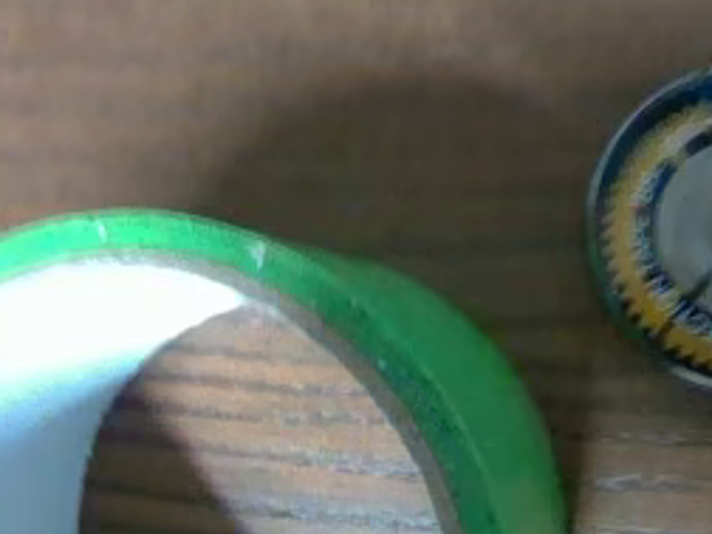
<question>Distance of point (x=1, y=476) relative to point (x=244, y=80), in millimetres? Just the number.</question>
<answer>72</answer>
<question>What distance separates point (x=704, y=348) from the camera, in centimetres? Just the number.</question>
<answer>12.6</answer>
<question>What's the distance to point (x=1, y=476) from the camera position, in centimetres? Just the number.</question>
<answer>14.2</answer>
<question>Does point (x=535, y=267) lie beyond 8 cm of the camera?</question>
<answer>yes</answer>
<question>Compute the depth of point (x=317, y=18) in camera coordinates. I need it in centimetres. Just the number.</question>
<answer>15.8</answer>
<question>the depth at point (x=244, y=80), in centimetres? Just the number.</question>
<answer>16.1</answer>
